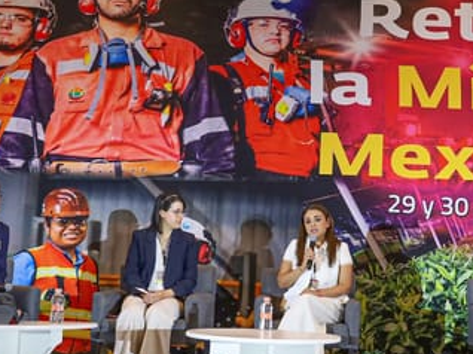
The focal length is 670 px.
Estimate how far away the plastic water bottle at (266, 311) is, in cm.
322.0
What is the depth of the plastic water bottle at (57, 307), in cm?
328.9
